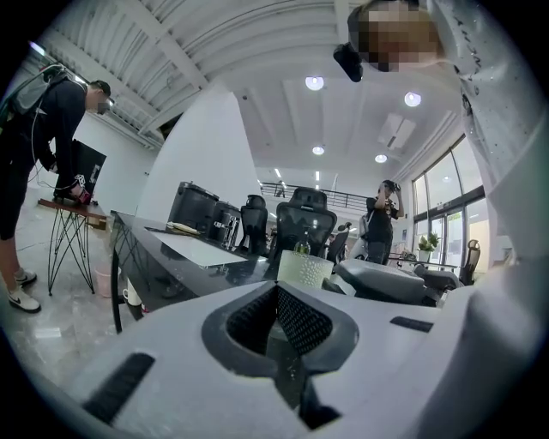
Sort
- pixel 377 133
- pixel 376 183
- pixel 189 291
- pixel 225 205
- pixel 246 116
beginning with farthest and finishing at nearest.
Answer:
pixel 376 183 → pixel 246 116 → pixel 377 133 → pixel 225 205 → pixel 189 291

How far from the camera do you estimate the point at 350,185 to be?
6.257 m

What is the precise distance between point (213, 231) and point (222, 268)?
182.6 centimetres

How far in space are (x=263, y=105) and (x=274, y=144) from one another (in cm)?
203.6

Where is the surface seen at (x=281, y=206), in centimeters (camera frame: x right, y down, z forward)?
(5.4, -10.5, 109.4)

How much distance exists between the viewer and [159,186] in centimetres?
99.1

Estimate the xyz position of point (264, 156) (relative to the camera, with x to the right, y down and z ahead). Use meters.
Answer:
(-0.591, -3.418, 6.711)

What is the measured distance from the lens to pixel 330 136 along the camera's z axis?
4864 mm

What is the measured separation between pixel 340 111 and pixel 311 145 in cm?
208.0

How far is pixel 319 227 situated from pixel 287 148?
6138mm

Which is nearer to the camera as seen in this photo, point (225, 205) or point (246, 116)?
point (225, 205)

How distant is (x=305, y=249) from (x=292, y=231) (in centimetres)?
65.9

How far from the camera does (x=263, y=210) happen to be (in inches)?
59.30

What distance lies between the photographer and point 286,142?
5767 mm

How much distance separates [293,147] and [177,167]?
5.897 m

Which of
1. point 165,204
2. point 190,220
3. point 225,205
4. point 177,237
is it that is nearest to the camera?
point 177,237

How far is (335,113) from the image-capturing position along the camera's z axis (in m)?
3.804

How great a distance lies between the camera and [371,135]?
13.258ft

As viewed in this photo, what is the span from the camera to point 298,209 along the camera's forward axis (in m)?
1.056

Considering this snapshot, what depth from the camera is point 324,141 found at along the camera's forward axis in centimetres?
514.1

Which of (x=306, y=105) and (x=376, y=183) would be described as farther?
(x=376, y=183)

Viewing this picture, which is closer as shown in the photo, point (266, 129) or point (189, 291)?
point (189, 291)

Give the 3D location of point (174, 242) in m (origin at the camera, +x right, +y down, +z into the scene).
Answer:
(-0.383, 0.091, 0.417)
